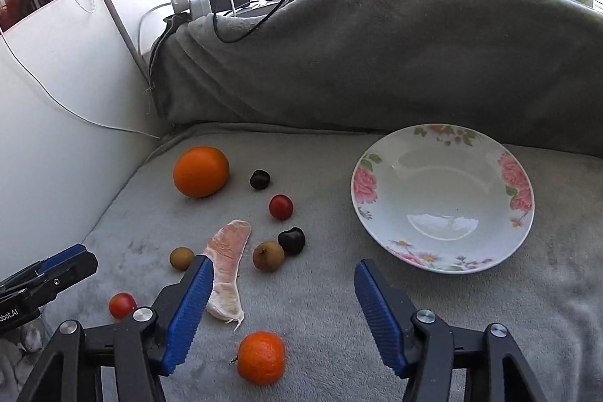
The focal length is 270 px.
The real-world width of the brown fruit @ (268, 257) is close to 2.8 centimeters.
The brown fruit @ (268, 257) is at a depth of 22.8 centimeters.
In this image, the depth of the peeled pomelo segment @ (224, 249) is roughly 25.8 centimeters.
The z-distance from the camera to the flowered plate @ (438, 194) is 23.2 centimeters.
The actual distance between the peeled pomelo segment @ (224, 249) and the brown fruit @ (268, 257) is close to 5.4 centimeters.
